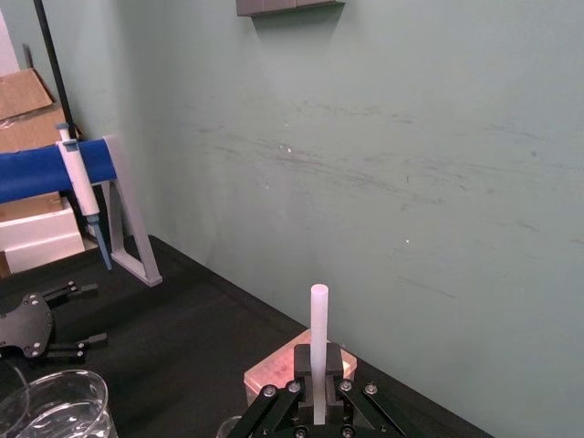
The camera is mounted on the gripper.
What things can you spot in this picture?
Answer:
I can see a pipette, a blue bar with a grey support, cardboard, clear glass or plastic containers, a pink box, black gripper parts and a pale upright rod.
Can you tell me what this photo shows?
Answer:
It shows a black-covered work surface against a scuffed grey-green wall, with a pipette hanging by a blue bar, clear containers, a pink box and black robotic gripper parts.
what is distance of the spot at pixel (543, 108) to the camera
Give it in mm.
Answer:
501 mm.
